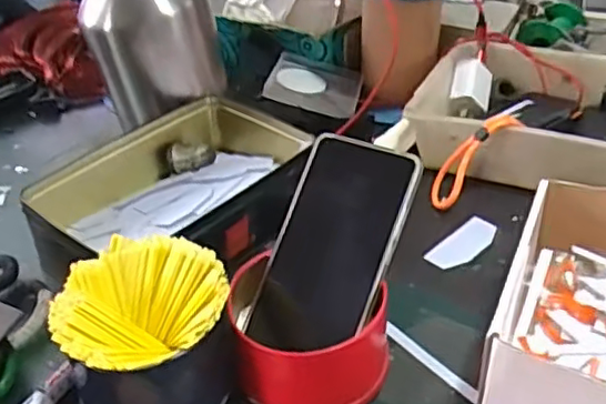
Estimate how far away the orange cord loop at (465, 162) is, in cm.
58.3
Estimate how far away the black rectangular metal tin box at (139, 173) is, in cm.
58.1
